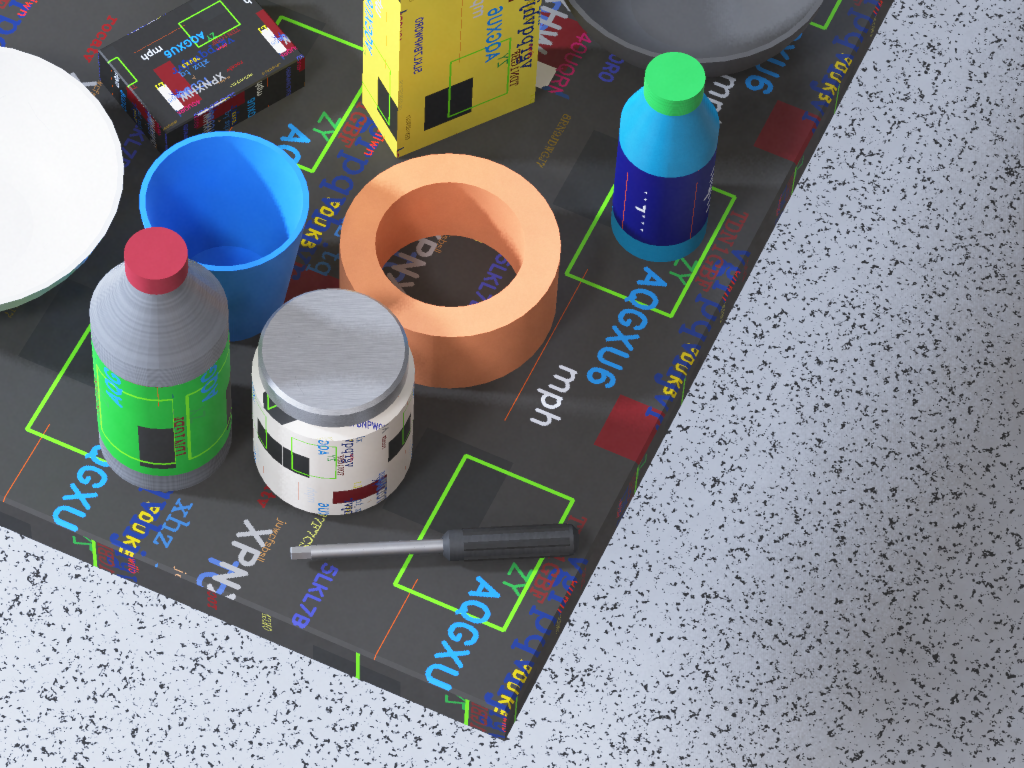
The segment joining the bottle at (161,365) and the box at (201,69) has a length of twenty-five centimetres.
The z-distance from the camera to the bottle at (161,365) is two hundred eighteen centimetres.
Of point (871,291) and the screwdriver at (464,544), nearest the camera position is the screwdriver at (464,544).
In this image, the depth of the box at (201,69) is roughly two hundred thirty-eight centimetres.
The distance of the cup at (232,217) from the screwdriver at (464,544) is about twenty-two centimetres.
